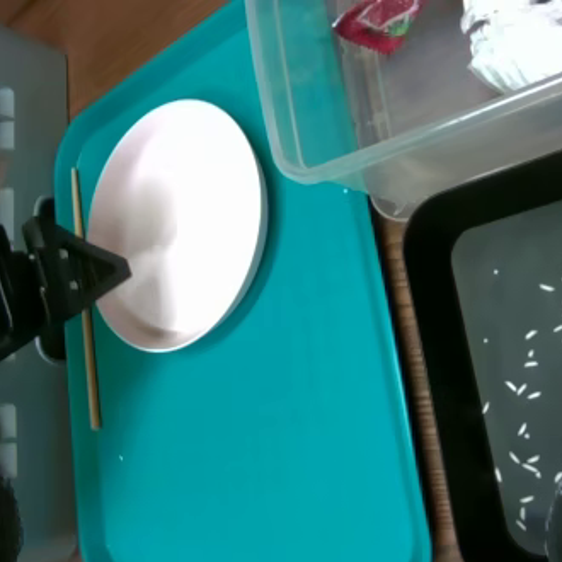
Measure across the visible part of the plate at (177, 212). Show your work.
True size ~ 18.7 cm
Edges: (177, 101), (177, 348)
Apparent size = 348 - 101 = 247 px
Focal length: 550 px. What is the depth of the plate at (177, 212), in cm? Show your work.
Depth = focal length * true size / apparent size = 550 * 18.7 / 247 = 41.6 cm
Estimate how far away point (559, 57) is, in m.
0.238
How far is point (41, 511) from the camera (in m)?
0.456
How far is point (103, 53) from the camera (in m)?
0.519
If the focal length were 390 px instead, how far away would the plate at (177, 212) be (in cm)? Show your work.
Depth = focal length * true size / apparent size = 390 * 18.7 / 247 = 29.5 cm
